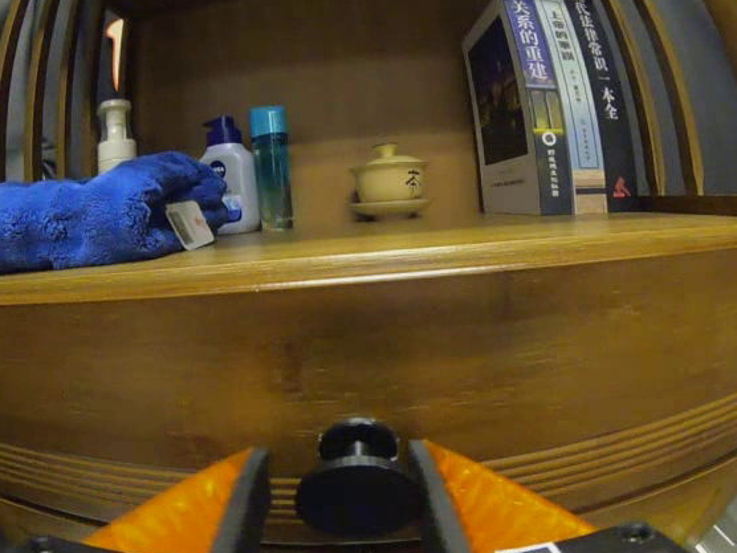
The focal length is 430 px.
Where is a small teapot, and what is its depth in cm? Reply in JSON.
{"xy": [391, 177], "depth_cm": 41.8}
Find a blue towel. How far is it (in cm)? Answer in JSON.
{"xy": [32, 226], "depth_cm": 19.5}
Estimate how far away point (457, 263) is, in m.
0.16
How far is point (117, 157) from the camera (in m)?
0.42
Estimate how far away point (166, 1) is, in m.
0.44
